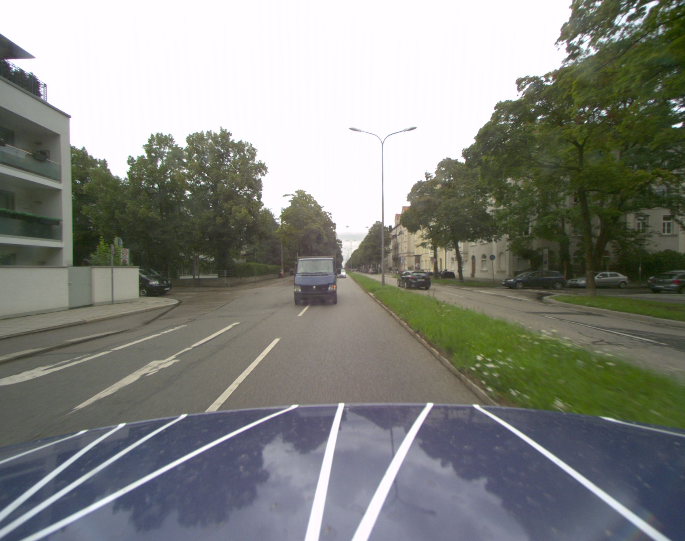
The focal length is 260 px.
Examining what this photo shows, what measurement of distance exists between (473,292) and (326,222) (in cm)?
2771

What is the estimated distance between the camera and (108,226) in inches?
809

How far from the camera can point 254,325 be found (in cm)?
789

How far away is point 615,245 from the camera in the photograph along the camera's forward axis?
85.9 ft

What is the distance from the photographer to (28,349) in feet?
19.8

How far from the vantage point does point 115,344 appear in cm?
664

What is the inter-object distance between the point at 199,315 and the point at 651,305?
19653mm

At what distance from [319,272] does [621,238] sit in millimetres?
35370

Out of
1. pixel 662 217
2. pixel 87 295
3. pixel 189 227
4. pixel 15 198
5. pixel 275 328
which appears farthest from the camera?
pixel 662 217

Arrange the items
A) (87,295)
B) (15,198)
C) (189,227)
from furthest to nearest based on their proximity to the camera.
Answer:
(189,227), (15,198), (87,295)

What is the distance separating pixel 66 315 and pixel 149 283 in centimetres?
674

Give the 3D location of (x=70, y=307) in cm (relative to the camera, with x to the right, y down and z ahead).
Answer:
(-1057, 145, 1015)

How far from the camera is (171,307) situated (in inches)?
496

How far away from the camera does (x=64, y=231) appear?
13.1 meters

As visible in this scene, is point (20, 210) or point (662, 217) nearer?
point (20, 210)

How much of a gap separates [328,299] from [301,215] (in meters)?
24.1

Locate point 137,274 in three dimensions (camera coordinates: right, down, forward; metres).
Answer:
(-10.42, 0.22, 13.33)

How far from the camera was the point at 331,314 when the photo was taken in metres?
9.64

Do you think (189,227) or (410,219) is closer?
(189,227)

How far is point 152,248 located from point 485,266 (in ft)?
127

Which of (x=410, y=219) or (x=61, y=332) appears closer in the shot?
(x=61, y=332)

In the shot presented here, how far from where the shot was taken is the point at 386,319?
8562 mm

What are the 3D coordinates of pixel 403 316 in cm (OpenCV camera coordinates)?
(172, 131, 745)
